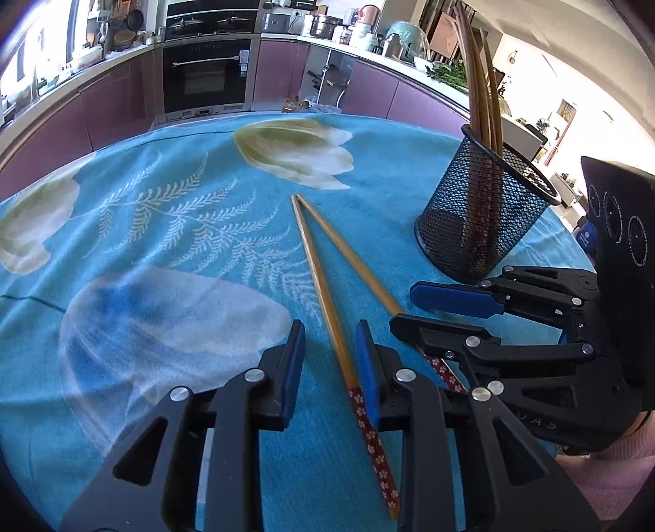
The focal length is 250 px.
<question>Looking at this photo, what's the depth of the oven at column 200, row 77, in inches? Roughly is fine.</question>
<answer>57in</answer>
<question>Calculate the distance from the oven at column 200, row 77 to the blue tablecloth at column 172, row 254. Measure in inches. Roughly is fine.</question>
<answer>88in</answer>
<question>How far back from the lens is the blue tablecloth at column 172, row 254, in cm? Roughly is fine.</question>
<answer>13cm</answer>
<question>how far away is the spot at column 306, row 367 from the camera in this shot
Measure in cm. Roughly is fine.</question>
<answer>12cm</answer>
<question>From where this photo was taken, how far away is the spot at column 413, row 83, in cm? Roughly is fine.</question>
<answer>73cm</answer>
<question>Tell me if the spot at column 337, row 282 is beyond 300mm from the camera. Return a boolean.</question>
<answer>false</answer>
